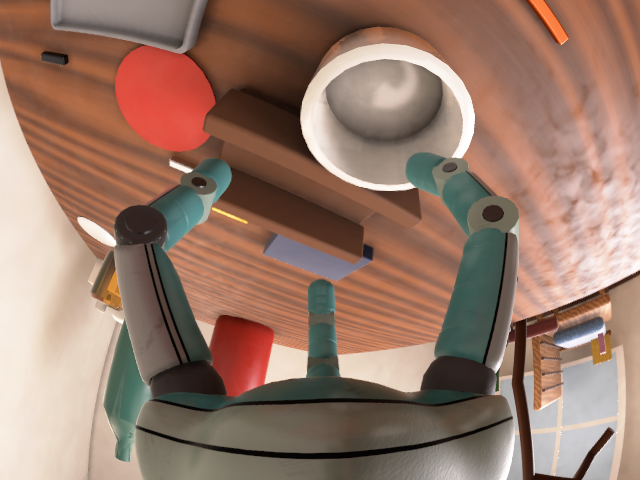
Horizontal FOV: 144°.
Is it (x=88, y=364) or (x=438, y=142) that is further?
(x=88, y=364)

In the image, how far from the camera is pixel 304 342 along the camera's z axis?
41.64 inches

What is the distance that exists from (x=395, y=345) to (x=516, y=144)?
86.8 centimetres

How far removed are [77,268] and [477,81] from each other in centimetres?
148.8

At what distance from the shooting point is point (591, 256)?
0.244 meters

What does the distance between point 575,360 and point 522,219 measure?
365.1cm

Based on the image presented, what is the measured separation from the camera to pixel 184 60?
0.138 m

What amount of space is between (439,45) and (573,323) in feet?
8.606

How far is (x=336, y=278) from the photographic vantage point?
372 mm

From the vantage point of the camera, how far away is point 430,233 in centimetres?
27.8

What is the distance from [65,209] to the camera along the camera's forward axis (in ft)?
1.256

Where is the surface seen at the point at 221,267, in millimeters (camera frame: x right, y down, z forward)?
(-190, 53, 464)

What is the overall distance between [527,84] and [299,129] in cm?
17.1

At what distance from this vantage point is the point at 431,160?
0.329 feet

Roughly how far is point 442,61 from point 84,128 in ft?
1.192

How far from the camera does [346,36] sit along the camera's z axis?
116 millimetres

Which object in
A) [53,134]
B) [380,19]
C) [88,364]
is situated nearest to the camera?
[380,19]

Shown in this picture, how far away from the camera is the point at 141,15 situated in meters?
0.098

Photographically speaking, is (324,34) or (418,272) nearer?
(324,34)

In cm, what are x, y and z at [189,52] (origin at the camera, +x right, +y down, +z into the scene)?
(-9.7, -13.9, 13.5)

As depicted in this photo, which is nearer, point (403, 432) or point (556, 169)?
point (403, 432)

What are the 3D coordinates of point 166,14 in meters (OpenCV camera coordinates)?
(-0.106, -0.155, 0.102)

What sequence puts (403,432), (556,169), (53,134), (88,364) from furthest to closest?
(88,364)
(53,134)
(556,169)
(403,432)
